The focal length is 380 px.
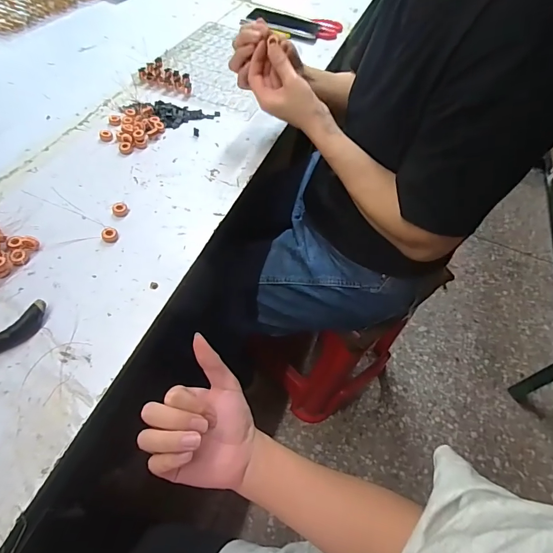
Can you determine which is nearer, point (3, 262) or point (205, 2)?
point (3, 262)

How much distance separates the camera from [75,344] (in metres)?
0.360

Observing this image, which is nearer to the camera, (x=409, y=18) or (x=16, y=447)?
(x=16, y=447)

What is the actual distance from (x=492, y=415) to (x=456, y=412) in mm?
111

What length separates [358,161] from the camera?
1.677 feet

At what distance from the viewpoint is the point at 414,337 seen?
135.6 cm

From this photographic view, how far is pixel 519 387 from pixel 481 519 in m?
1.166

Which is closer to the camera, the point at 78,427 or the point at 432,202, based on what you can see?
the point at 78,427

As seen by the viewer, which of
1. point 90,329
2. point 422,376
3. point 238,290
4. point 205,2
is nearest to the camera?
point 90,329

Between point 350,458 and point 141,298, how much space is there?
2.940 feet

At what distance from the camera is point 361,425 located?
1130mm

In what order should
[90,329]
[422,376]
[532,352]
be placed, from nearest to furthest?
[90,329]
[422,376]
[532,352]

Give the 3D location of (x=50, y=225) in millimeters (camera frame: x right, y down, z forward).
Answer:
(-277, -62, 441)

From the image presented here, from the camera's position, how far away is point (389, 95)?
48.1 cm

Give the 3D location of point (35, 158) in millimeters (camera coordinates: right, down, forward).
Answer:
(-355, -173, 525)

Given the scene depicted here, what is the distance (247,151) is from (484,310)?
4.080 feet

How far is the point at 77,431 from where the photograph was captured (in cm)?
31.7

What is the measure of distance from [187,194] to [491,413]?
117.8cm

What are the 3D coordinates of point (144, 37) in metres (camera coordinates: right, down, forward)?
(-0.291, -0.521, 0.798)

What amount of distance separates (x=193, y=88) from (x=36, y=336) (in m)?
0.535

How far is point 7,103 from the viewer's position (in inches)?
23.42

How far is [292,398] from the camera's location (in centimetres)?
107.3

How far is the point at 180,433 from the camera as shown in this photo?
0.308 metres
